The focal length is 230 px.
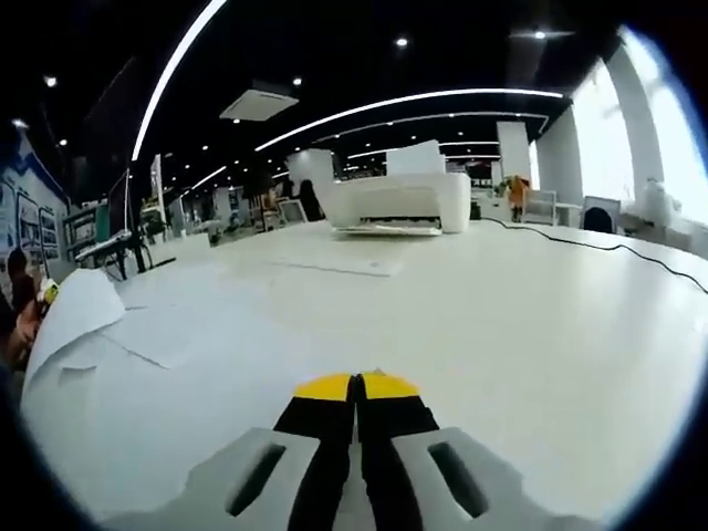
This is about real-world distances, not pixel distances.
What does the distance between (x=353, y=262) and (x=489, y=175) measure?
6.162 m

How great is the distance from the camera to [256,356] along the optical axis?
0.527 feet

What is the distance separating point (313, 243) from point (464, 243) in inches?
13.95

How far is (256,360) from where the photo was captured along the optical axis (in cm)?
15.7

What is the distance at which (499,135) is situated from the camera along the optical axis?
3854 millimetres

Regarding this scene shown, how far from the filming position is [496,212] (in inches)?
94.61

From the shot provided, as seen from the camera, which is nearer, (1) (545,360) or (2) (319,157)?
(1) (545,360)

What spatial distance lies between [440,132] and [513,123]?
79.32 inches

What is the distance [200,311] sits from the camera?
24.5 cm

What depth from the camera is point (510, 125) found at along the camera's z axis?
142.82 inches

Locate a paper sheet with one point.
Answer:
(166,377)

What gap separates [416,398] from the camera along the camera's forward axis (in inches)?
3.13

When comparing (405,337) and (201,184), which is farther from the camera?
(201,184)

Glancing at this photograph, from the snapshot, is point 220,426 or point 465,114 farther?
point 465,114

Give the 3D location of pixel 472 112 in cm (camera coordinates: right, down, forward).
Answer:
(249.0, -330.0, 364.2)

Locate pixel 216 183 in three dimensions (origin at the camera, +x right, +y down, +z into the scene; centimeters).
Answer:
(-335.9, -208.7, 469.8)

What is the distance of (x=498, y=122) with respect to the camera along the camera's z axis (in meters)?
3.751

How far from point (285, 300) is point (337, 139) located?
19.221 ft
